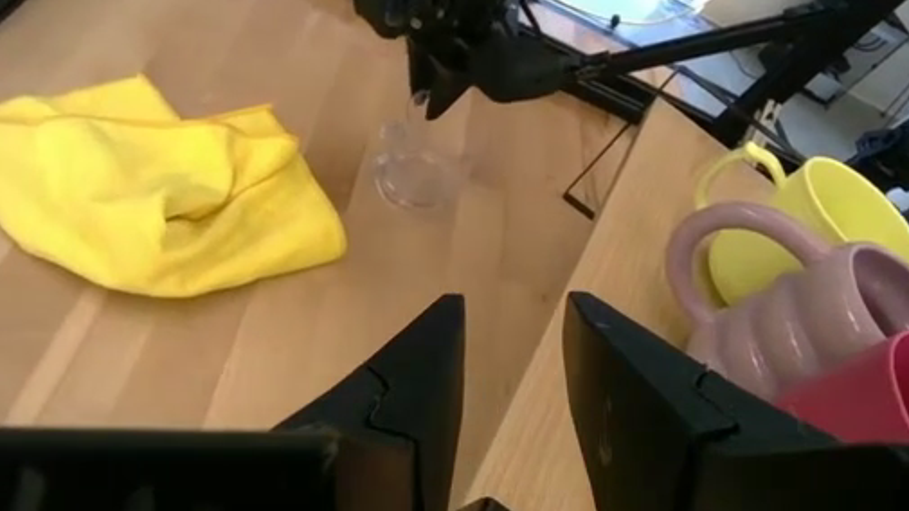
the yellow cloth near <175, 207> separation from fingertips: 316 millimetres.
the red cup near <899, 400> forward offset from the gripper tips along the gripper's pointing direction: 49 millimetres.
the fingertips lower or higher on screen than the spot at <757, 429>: Higher.
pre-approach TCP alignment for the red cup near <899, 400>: Right 123 millimetres; down 57 millimetres.
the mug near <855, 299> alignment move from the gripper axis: Right 159 millimetres; down 63 millimetres.
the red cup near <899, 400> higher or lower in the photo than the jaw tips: Lower.
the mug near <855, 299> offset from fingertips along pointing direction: 124 millimetres.
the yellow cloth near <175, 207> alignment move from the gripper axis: Left 188 millimetres; down 65 millimetres.
